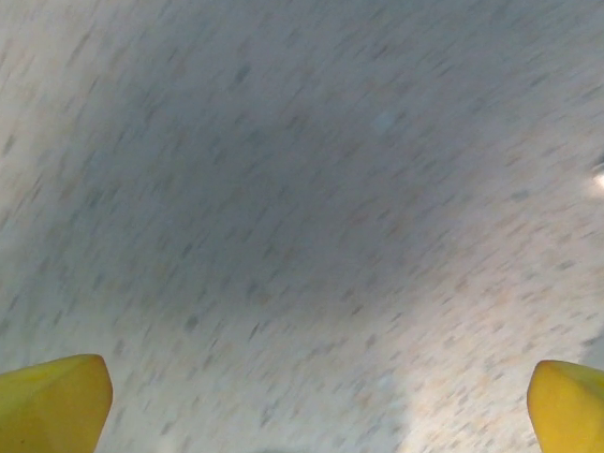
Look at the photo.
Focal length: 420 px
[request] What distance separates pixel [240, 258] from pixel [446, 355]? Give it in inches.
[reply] About 3.8 in apart.
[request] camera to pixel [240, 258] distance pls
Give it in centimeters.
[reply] That's 16.9 cm.
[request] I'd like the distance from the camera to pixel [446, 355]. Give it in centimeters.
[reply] About 17.8 cm.
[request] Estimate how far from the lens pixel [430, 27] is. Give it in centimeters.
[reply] 19.1 cm, roughly.
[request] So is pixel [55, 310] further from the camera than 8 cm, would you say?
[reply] yes
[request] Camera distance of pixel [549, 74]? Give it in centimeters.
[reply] It's roughly 19.8 cm from the lens.
